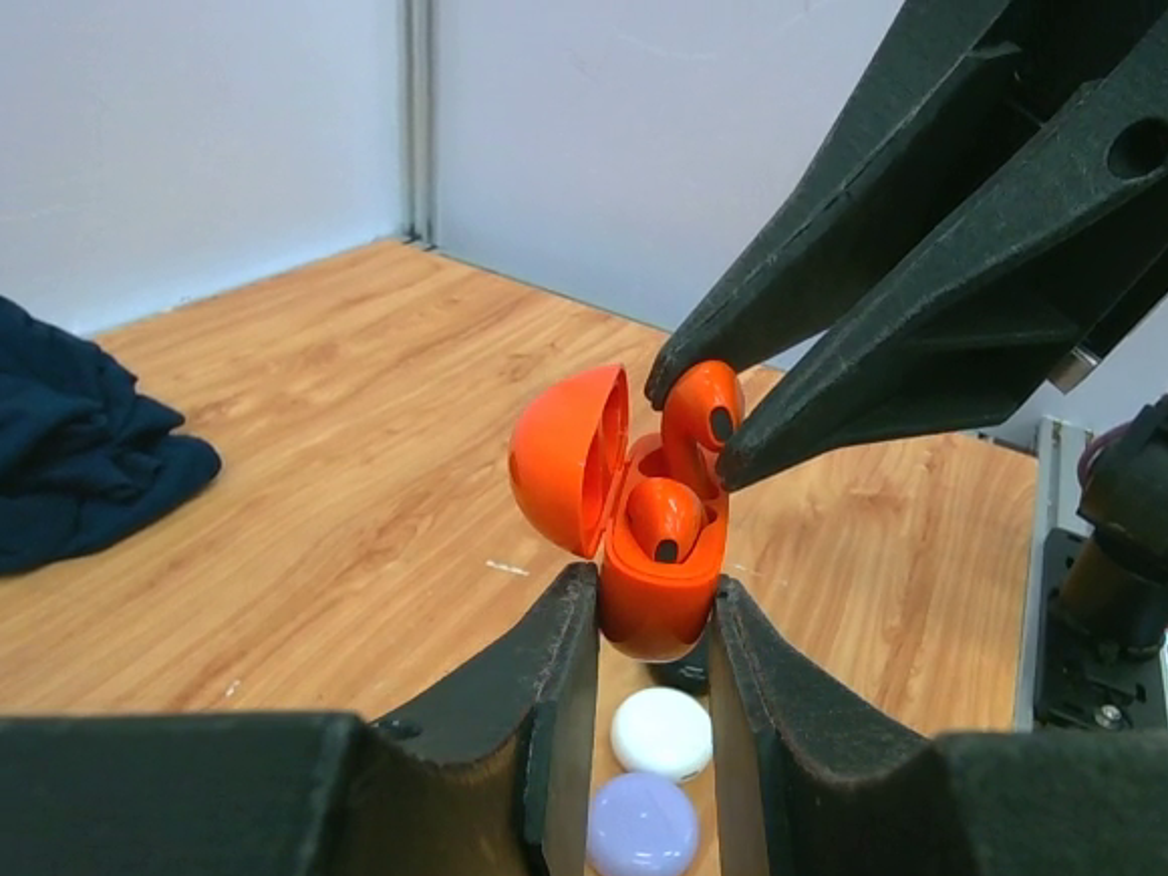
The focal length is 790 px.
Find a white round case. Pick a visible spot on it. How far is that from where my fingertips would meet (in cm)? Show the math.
Where the fingertips would meet: pixel (652, 588), depth: about 14.9 cm
White round case: pixel (661, 734), depth: about 36.4 cm
Forward = object depth - fingertip depth = 36.4 - 14.9 = 21.5 cm
Right of the fingertips: about 0.3 cm
Down from the fingertips: about 9.4 cm
Total distance = sqrt(forward^2 + right^2 + down^2) = sqrt(21.5^2 + 0.3^2 + 9.4^2) = 23.5 cm
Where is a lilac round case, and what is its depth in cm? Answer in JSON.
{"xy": [643, 832], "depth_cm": 32.1}
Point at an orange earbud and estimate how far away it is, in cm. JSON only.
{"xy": [699, 413], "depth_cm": 13.3}
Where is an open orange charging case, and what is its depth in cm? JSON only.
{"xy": [649, 574], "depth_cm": 12.5}
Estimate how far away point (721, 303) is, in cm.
13.5
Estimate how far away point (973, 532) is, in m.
0.576
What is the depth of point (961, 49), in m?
0.129
